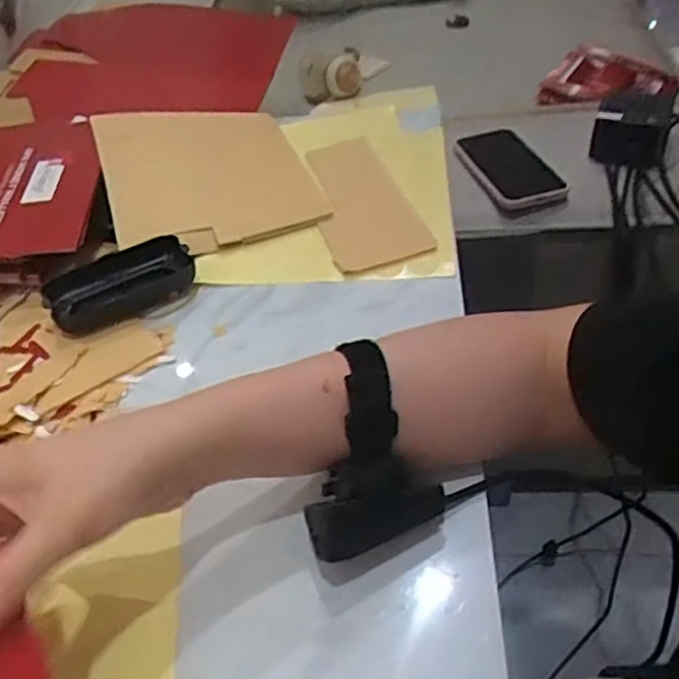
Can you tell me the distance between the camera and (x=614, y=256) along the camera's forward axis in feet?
2.31

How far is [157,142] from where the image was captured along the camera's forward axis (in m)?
0.68

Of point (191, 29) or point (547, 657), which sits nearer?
point (547, 657)

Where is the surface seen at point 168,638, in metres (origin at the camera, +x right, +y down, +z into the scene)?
(-0.088, 0.154, 0.359)

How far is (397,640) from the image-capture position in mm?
349

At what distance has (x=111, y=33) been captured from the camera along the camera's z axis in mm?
1111

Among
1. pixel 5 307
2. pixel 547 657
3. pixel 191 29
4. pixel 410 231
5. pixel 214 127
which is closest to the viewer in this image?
pixel 5 307

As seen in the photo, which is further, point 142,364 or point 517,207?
point 517,207

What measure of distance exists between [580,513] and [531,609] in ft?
0.49

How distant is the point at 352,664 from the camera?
1.124 ft

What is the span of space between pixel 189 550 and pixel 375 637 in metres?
0.12

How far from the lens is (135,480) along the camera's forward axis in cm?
31.0

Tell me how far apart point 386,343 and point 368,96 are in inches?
40.76

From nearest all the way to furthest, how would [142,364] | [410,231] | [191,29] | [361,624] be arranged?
[361,624] → [142,364] → [410,231] → [191,29]

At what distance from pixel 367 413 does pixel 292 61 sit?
3.533 ft

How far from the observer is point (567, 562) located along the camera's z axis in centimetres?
97.9

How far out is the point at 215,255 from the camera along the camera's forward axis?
0.56m

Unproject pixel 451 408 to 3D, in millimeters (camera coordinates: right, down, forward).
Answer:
(65, 40, 404)

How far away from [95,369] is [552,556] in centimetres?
73.7

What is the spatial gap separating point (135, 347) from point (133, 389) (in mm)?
40

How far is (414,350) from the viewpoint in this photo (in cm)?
39.7

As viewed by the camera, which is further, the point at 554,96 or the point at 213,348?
the point at 554,96

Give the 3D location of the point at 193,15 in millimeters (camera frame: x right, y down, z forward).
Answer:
(-234, -519, 1116)
